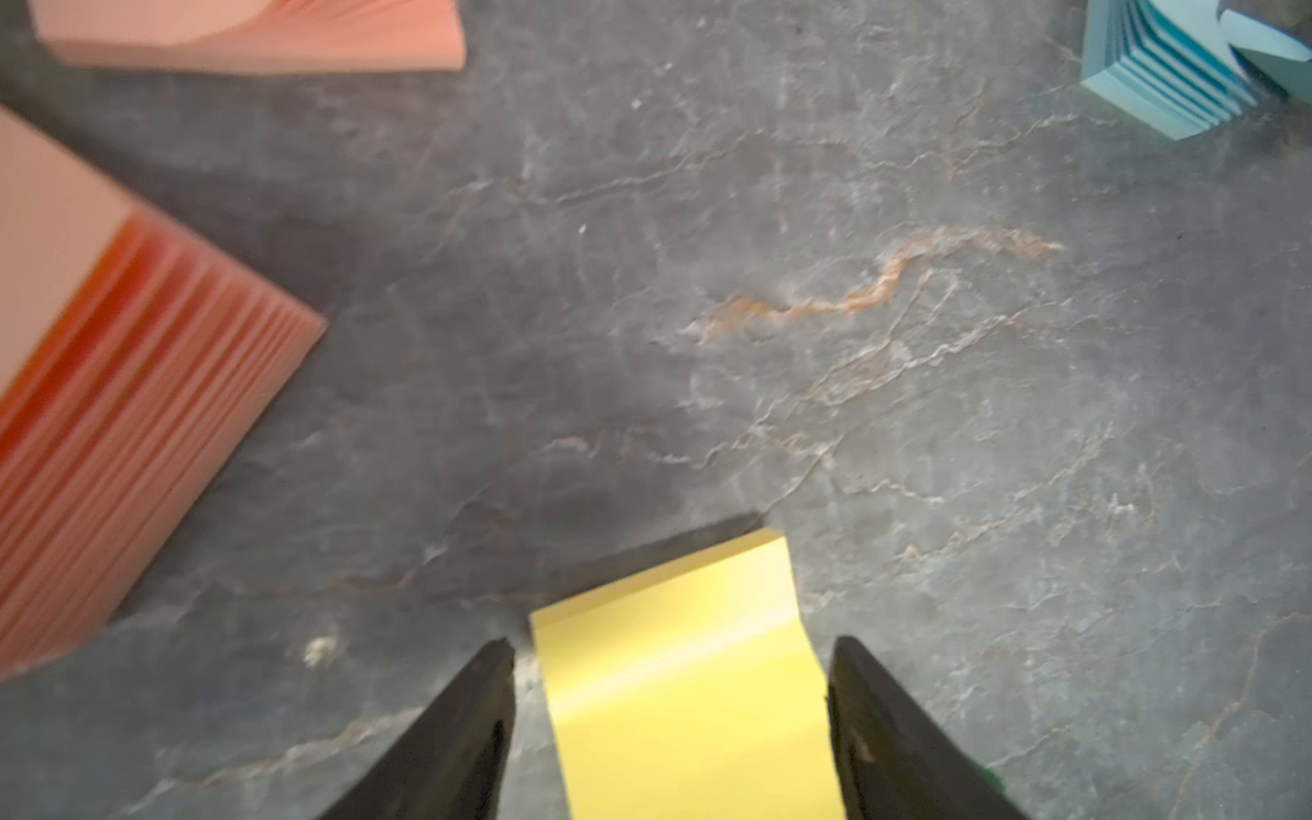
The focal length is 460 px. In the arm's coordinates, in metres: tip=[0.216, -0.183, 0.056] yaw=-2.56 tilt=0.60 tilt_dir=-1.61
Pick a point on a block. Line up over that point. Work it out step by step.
Block: at (152, 343)
Going straight down, the gripper lands at: (618, 604)
Offset right in the image ≈ -0.085 m
Offset up in the image ≈ 0.060 m
Image right, in the arm's axes = (cos(yaw), sin(yaw)) = (cos(-2.56), sin(-2.56)) = (-0.836, -0.549)
Image up, in the arm's axes = (-sin(yaw), cos(yaw)) = (0.549, -0.836)
Move = offset right × image right + offset up × image up = -0.085 × (-0.836, -0.549) + 0.060 × (0.549, -0.836) = (0.104, -0.003) m
Goal = tip + move = (0.216, -0.183) + (0.104, -0.003) = (0.320, -0.186) m
Length of the move = √(0.104² + (-0.003)²) = 0.104 m
Lined up to begin with (within 0.02 m)? 0.104 ≥ 0.02, so no
